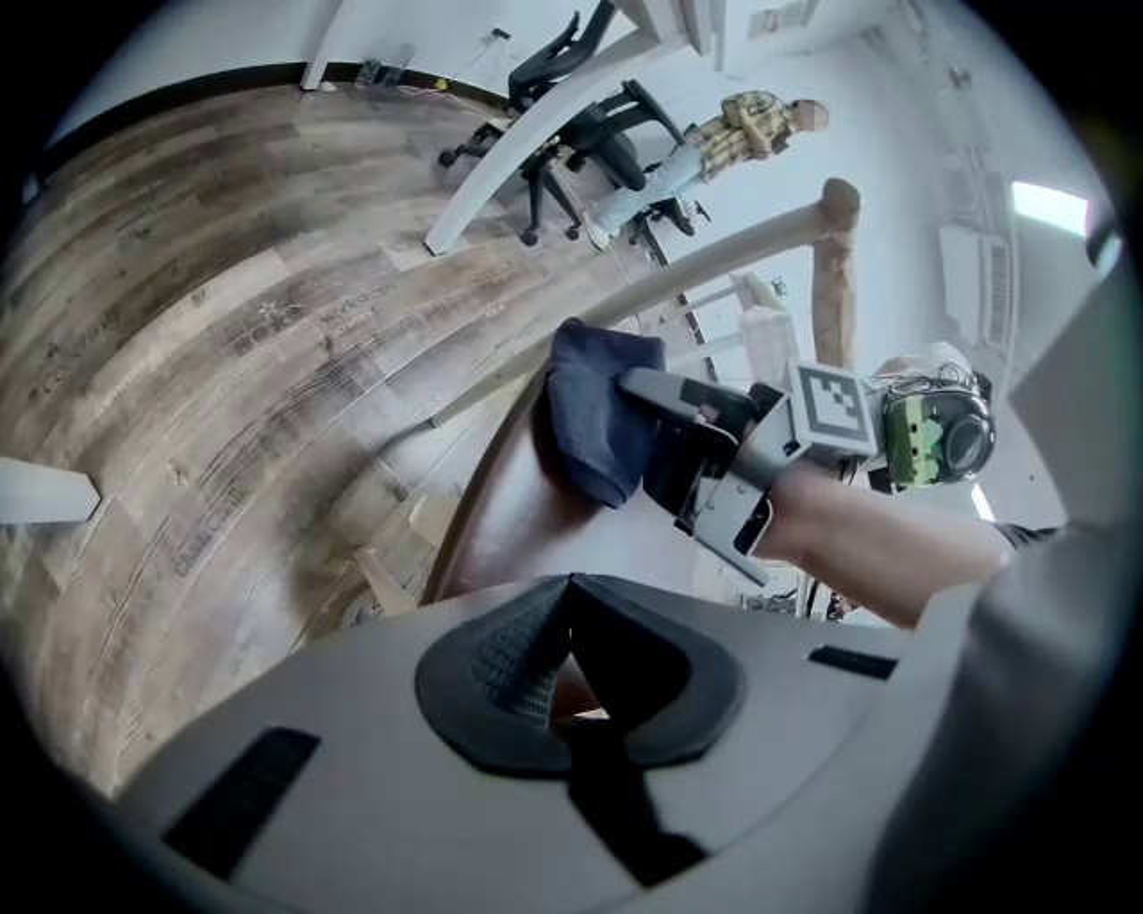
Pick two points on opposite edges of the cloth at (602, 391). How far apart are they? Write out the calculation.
Real span ≈ 14.0 cm
Endpoints: (591, 496), (609, 331)
Span in the image = √((609 - 591)² + (496 - 331)²) = 166 px
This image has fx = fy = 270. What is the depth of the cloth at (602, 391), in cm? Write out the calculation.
Distance from the camera = focal length × real span / span in the image = 270 × 14.0 / 166 = 22.8 cm
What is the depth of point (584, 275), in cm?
113.0
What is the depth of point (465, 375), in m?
0.615
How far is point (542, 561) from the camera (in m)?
0.175
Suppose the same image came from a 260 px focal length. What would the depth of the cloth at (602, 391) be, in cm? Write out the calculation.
Distance from the camera = focal length × real span / span in the image = 260 × 14.0 / 166 = 21.9 cm
